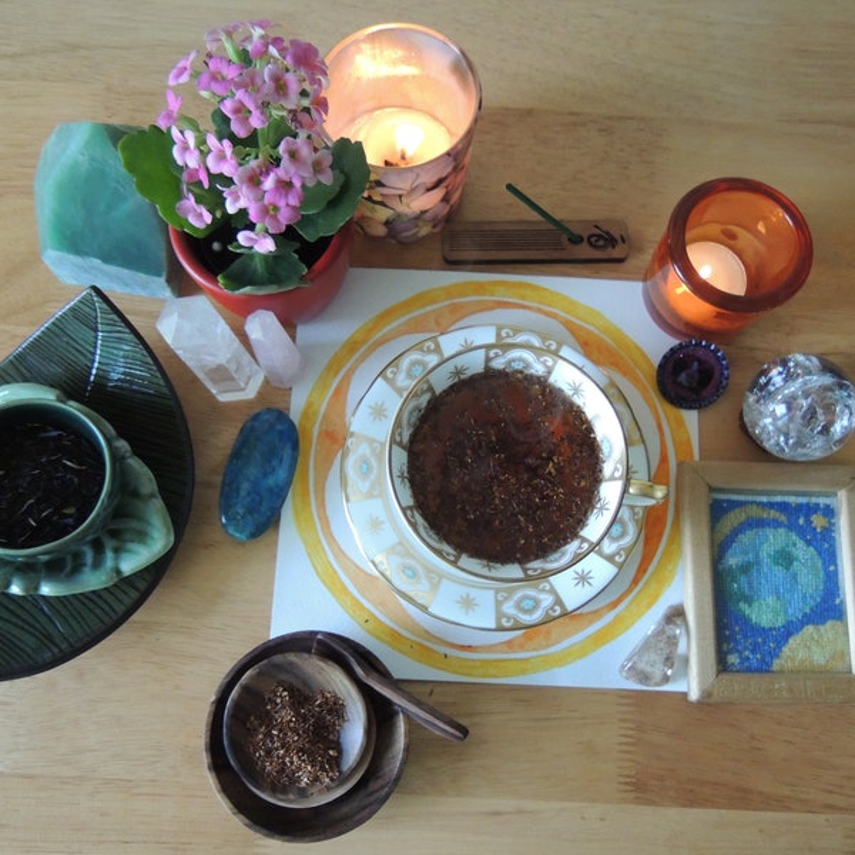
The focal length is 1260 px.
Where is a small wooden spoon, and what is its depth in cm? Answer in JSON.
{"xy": [395, 691], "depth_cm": 54.9}
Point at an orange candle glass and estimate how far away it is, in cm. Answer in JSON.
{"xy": [727, 258], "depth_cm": 61.3}
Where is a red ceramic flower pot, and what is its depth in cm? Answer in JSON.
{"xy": [281, 299], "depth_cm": 58.1}
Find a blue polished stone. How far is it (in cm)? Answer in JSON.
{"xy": [258, 473], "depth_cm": 59.0}
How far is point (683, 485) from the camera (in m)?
0.60
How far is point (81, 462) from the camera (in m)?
0.55
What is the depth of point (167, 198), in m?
0.53
